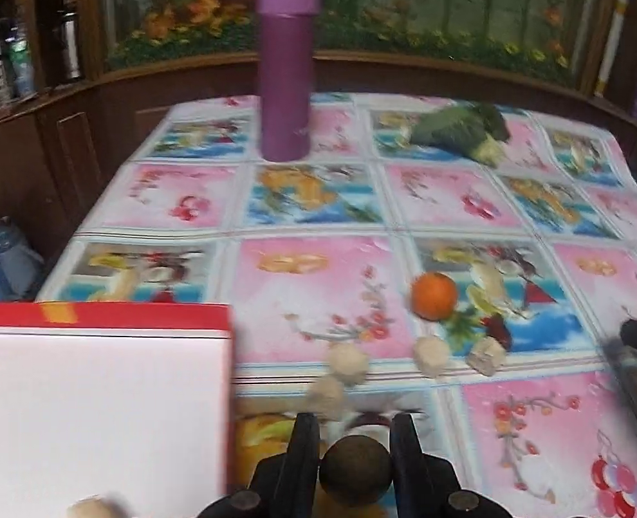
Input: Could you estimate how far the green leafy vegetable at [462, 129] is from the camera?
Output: approximately 47.4cm
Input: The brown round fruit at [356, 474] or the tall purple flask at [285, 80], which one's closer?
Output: the brown round fruit
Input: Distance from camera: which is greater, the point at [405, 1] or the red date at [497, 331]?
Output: the point at [405, 1]
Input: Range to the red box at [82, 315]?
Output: approximately 22.8cm
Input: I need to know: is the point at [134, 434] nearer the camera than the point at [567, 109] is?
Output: yes
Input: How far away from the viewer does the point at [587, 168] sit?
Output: approximately 52.2cm
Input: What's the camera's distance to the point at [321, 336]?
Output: approximately 25.4cm
